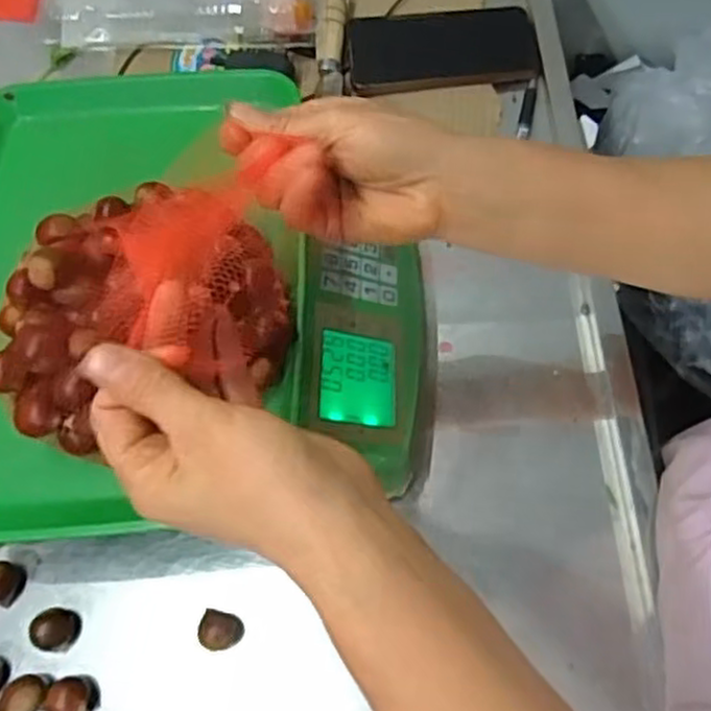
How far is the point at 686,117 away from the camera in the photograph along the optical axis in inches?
29.61

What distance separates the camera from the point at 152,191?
0.449m

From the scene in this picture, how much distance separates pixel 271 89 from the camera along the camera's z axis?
19.63 inches

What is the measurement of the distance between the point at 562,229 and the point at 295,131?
13.9 centimetres

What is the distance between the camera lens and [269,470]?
10.97 inches

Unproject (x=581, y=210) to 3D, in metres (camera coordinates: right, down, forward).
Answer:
(0.114, -0.074, 0.358)

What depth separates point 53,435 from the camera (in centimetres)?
41.9

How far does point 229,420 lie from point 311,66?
17.65 inches

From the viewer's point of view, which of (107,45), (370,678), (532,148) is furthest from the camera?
(107,45)

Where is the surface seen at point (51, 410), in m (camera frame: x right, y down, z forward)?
(-0.152, 0.024, 0.413)

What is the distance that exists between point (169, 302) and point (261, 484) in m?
0.088

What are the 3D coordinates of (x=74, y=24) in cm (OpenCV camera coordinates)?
(-22.9, -27.7, 61.5)

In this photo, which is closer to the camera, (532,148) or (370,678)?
(370,678)

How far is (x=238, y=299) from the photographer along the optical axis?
1.366 feet

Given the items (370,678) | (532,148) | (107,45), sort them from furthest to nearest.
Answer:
(107,45) → (532,148) → (370,678)

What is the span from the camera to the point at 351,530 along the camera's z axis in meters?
0.276

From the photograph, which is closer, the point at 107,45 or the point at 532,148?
the point at 532,148

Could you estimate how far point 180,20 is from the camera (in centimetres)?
61.1

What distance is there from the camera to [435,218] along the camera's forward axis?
349 millimetres

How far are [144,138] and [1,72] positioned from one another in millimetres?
234

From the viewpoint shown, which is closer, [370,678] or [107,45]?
[370,678]

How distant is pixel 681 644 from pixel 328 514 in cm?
23.4

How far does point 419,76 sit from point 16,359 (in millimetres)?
386
